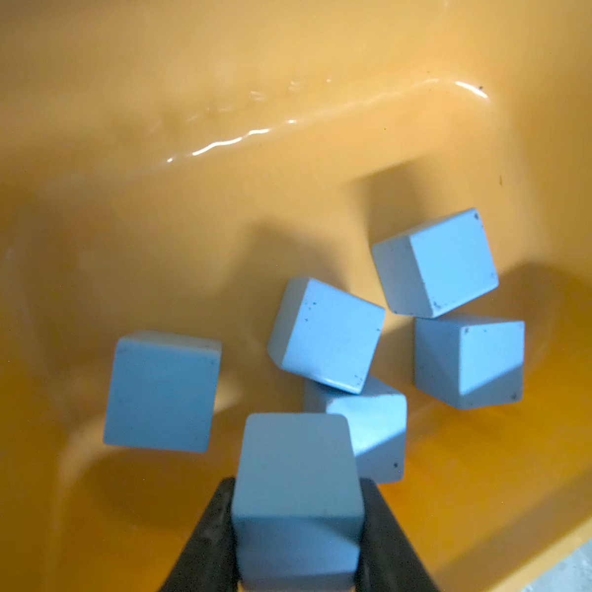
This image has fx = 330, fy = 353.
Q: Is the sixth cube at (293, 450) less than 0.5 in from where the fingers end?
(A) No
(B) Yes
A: (A)
